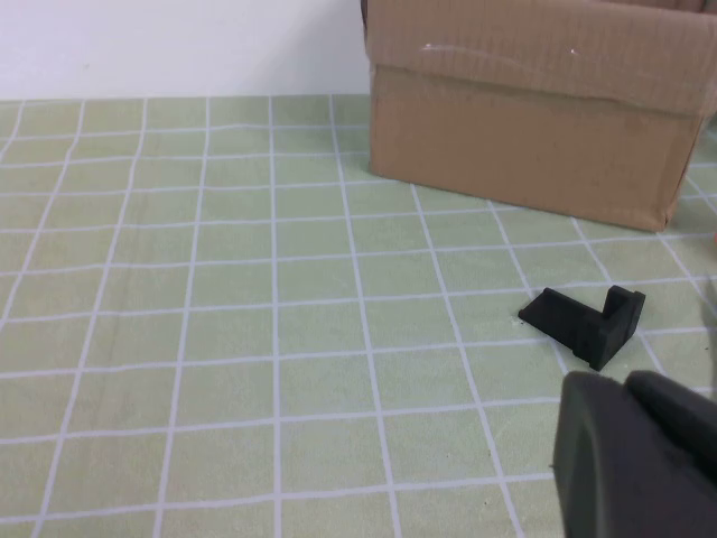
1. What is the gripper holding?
It doesn't appear to be holding anything.
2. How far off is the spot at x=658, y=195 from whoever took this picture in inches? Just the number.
16.5
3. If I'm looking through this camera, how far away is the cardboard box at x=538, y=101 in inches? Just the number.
15.8
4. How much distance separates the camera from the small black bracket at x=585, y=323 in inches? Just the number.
13.8
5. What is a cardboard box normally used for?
It is normally used for storing or shipping things.
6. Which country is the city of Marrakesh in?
Morocco
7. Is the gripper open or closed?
It looks closed or nearly closed.
